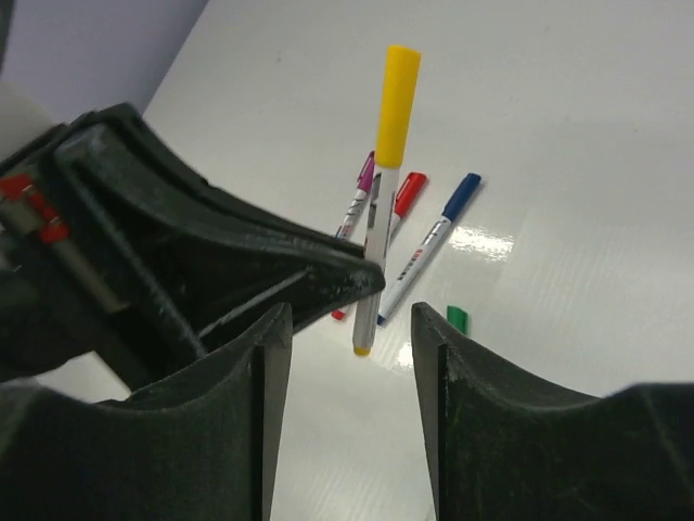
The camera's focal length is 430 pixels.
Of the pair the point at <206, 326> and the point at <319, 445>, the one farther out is the point at <319, 445>.
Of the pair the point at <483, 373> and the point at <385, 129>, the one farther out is the point at <385, 129>.
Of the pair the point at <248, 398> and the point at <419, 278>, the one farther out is the point at <419, 278>.
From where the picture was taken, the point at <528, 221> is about twelve inches away.
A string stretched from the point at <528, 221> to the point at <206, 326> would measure ten inches.
